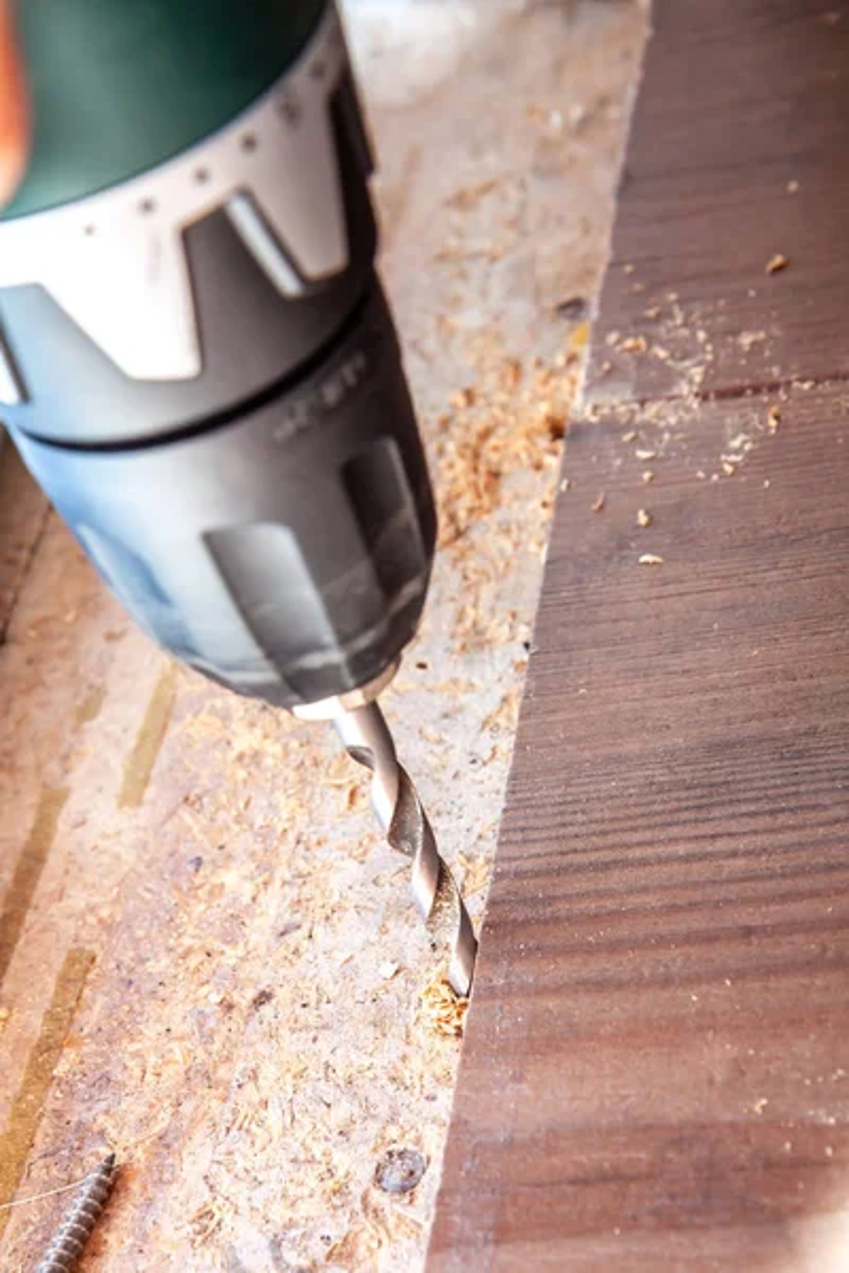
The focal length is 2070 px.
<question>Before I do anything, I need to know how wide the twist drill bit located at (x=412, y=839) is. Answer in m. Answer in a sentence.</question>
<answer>The twist drill bit located at (x=412, y=839) is roughly 0.008 metres across.</answer>
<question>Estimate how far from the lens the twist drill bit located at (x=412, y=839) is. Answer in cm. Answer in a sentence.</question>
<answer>Looking through the camera, the twist drill bit located at (x=412, y=839) is about 39.5 centimetres away.</answer>
